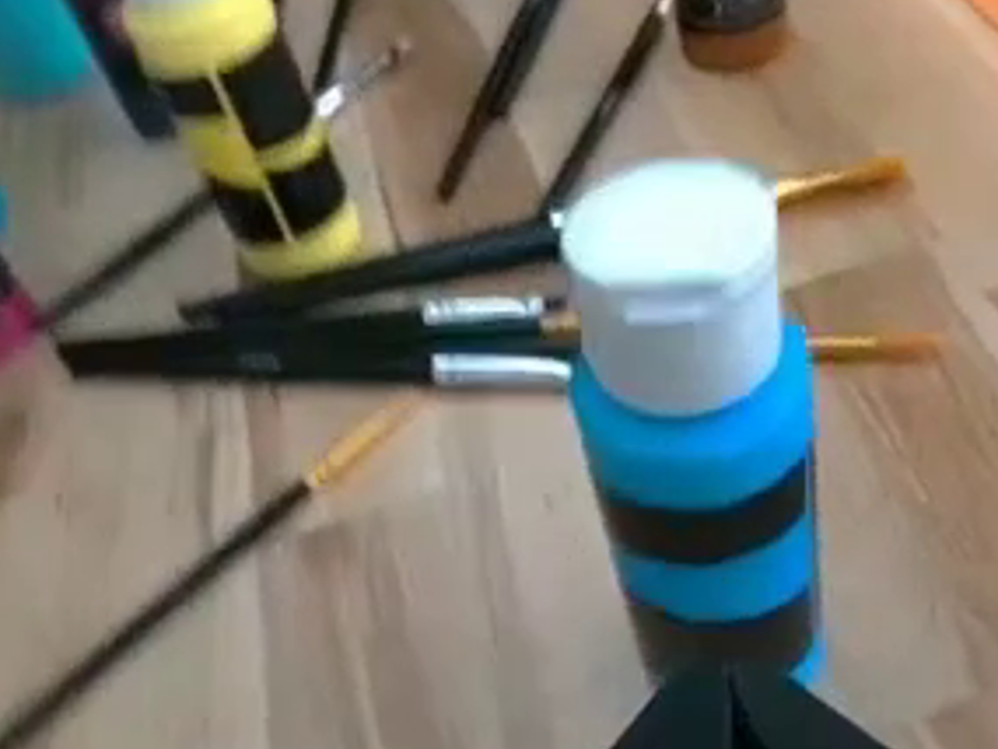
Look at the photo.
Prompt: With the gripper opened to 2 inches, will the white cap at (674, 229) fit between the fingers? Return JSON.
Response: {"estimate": true}

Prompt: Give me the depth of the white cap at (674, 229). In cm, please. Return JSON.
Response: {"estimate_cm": 13.6}

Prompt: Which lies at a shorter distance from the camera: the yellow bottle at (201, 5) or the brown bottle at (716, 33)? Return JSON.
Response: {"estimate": "yellow bottle"}

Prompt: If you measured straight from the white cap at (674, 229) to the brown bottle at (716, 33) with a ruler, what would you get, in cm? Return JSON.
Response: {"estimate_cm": 22.7}

